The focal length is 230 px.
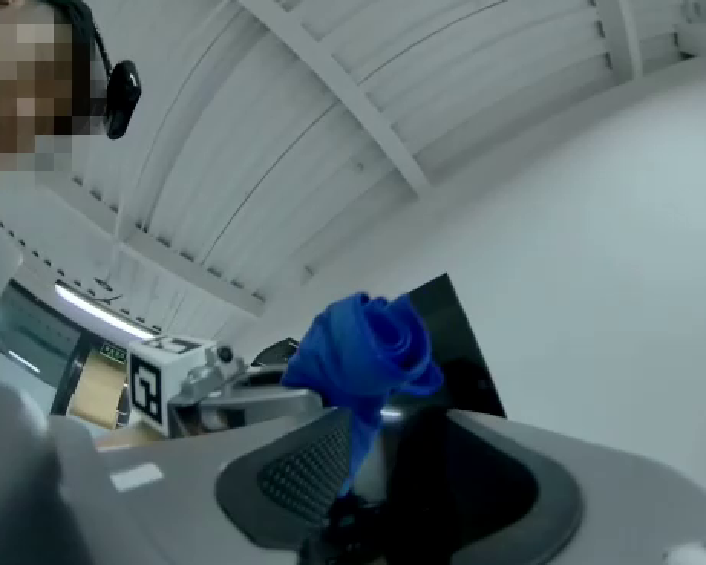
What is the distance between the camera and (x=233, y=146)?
50.08 inches

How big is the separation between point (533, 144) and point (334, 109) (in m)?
1.087

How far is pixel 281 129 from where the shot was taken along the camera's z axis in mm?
1217

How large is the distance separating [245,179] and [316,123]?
0.569 meters

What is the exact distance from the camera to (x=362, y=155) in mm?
1330

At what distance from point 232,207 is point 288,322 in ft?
2.972

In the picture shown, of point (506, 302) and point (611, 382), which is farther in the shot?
point (506, 302)

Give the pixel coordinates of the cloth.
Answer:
[360,345]

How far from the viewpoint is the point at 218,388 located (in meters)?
0.183

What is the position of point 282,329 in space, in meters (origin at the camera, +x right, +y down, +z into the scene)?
(-0.540, 0.352, 1.748)

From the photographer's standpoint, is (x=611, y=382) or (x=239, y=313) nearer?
(x=611, y=382)

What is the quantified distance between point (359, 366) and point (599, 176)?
3.821 ft

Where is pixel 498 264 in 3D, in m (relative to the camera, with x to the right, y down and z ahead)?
(0.548, -0.079, 0.769)

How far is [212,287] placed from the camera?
75.27 inches

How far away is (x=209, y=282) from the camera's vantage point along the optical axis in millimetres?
1912

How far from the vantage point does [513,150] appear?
0.984m

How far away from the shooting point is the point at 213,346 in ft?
0.735

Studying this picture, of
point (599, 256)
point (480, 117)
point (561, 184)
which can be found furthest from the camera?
point (480, 117)
